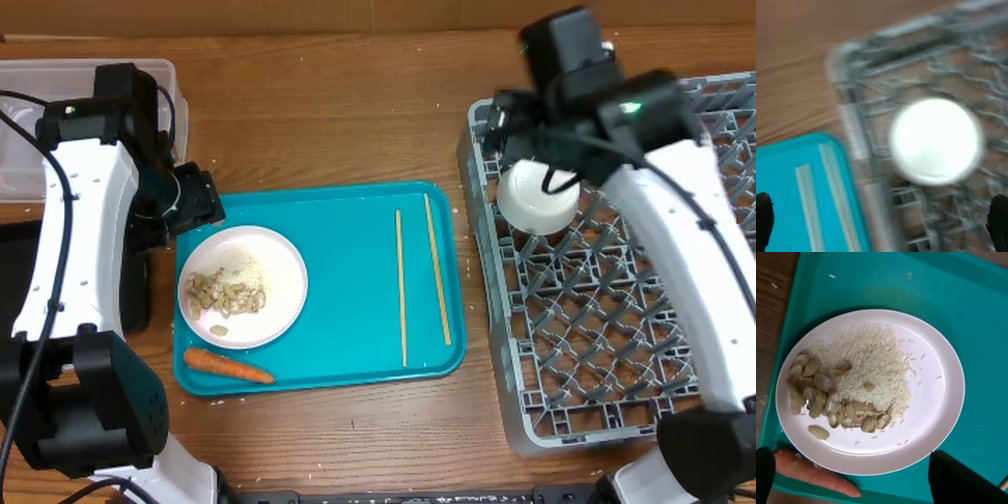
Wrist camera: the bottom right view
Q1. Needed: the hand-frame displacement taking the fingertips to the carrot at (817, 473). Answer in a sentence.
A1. That's 1.7 inches left, 5.8 inches down and 4.9 inches forward.

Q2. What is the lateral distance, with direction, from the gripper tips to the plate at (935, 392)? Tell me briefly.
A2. Maybe 3.5 inches right.

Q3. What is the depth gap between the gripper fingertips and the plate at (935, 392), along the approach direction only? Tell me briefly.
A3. 5.6 inches forward.

